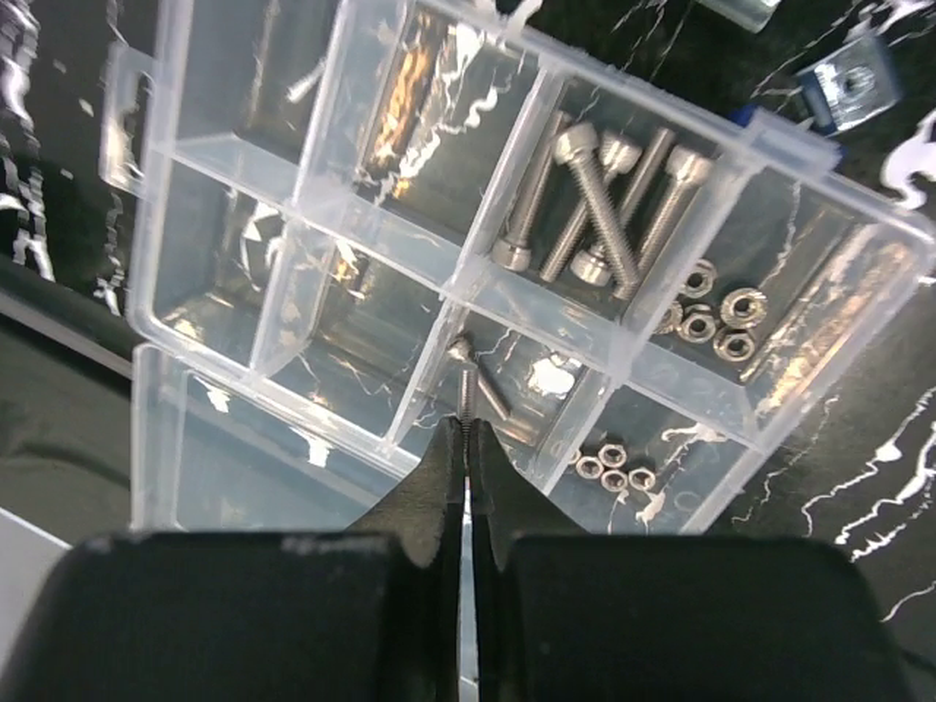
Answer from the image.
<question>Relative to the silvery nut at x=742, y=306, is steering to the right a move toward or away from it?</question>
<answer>toward</answer>
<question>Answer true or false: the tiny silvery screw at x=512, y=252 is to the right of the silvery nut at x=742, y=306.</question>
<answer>false</answer>
